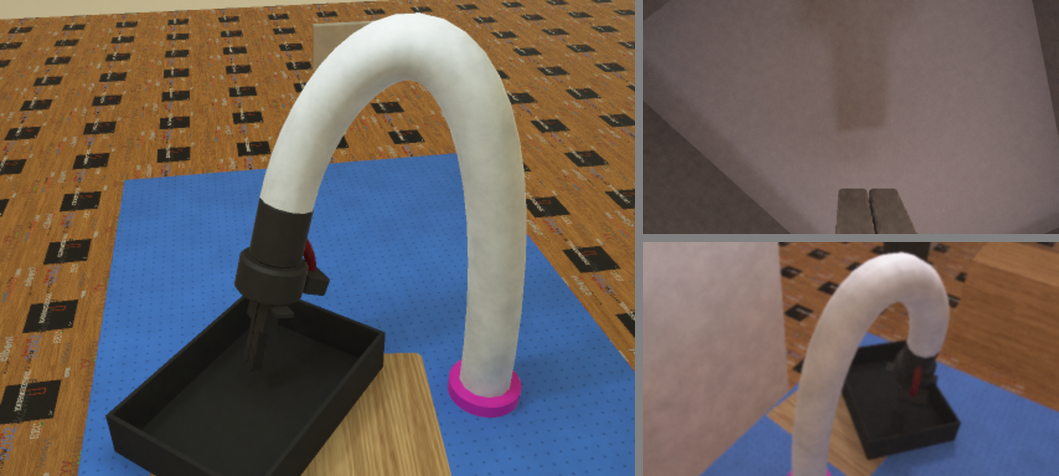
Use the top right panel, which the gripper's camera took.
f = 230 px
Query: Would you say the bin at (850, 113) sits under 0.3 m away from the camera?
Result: Yes
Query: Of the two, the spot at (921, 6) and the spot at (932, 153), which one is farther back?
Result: The spot at (932, 153)
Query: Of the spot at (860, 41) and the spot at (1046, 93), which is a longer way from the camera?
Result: The spot at (1046, 93)
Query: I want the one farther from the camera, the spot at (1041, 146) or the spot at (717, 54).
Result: The spot at (1041, 146)
